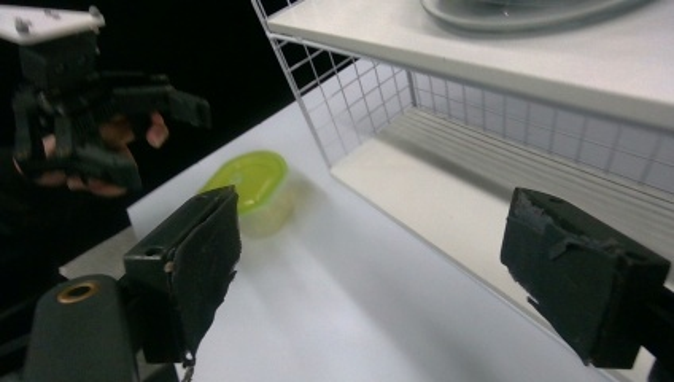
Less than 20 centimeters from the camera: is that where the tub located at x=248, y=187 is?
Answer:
no
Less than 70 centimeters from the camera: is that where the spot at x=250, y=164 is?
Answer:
yes
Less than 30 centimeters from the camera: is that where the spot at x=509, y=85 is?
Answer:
yes
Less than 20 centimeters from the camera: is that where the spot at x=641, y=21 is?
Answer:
yes
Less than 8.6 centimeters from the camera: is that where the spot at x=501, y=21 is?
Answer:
no
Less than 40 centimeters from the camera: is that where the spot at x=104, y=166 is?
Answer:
yes
